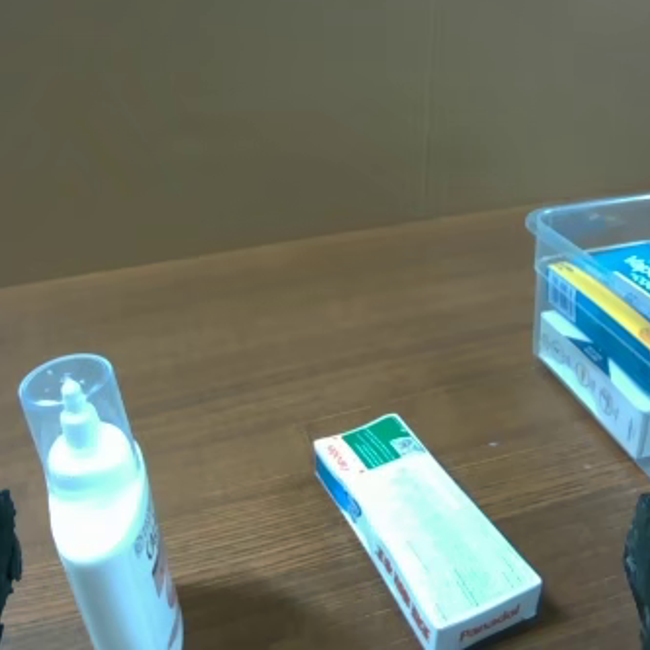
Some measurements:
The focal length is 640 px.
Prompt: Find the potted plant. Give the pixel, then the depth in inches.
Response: I can't spot any potted plant.

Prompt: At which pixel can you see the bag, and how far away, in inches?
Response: I don't see the bag anywhere in the frame.

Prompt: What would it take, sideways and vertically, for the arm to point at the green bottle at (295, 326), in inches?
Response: I can't answer that: there isn't a green bottle in the photo.

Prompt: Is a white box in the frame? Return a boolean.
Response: true

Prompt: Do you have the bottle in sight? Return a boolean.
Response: true

